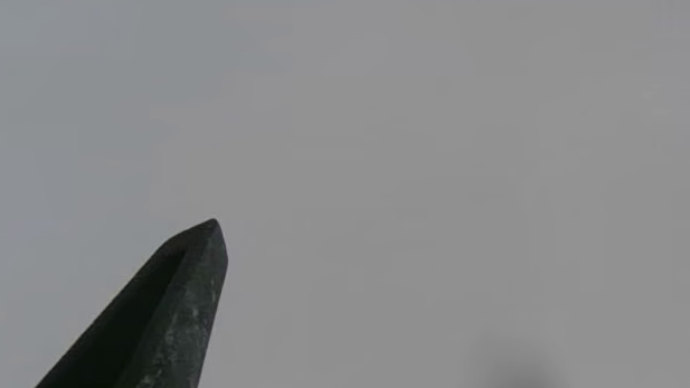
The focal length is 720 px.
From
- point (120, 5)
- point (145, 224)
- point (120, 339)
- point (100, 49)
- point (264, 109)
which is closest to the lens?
point (120, 339)

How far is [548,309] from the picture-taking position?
0.197 meters

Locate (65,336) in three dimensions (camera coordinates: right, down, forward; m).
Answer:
(-0.078, 0.041, 0.212)

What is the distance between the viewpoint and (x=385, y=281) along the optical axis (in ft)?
0.693

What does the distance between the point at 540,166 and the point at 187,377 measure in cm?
16.2

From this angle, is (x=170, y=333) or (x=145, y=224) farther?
(x=145, y=224)

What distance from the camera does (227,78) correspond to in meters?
0.289

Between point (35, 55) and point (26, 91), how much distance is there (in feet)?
0.077

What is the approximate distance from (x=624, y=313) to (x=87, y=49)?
234 mm

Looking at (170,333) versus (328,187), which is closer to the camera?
(170,333)

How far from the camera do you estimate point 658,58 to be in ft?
0.887

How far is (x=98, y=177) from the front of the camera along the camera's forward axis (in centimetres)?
25.8

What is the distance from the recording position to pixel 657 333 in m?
0.187

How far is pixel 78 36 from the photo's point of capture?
1.051 ft

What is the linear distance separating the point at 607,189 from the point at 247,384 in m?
0.127

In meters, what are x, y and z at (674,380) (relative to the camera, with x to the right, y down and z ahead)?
(0.087, 0.049, 0.176)

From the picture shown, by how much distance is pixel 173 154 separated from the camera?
26.1 cm

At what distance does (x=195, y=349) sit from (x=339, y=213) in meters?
0.126

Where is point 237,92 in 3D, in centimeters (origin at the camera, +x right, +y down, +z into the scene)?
(-3.9, -3.7, 28.2)

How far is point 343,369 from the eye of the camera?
7.57 inches

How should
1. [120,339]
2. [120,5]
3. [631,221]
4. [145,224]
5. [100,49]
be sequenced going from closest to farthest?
[120,339], [631,221], [145,224], [100,49], [120,5]

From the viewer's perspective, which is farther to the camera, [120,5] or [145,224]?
[120,5]

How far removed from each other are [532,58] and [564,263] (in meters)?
0.101
